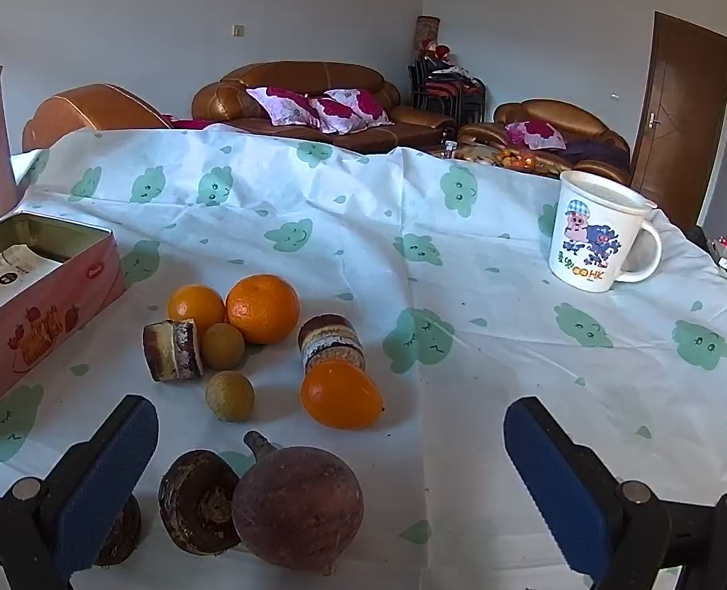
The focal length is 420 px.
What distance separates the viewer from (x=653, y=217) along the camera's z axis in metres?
0.42

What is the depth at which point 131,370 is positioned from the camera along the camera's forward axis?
0.22 metres

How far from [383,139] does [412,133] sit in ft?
1.22

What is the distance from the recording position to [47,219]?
0.29 m

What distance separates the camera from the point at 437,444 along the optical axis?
0.20 m

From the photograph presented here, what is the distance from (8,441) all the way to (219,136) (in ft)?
1.43

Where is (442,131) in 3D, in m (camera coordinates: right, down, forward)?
(0.693, -1.389, 3.371)

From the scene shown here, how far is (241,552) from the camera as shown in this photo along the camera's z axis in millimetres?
142

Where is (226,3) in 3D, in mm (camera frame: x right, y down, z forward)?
(-924, -2054, 2315)

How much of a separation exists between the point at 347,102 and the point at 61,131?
84.97 inches

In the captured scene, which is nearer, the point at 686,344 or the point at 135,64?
the point at 686,344

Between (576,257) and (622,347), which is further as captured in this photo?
(576,257)

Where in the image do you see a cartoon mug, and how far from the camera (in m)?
[595,240], 0.343 m

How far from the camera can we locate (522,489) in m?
0.18

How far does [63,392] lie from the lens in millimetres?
191

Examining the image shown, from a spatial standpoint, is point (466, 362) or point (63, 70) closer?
point (466, 362)

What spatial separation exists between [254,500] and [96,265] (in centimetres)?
21.6

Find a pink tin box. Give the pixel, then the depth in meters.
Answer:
(3, 328), 0.177 meters

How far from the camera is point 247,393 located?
0.20 meters
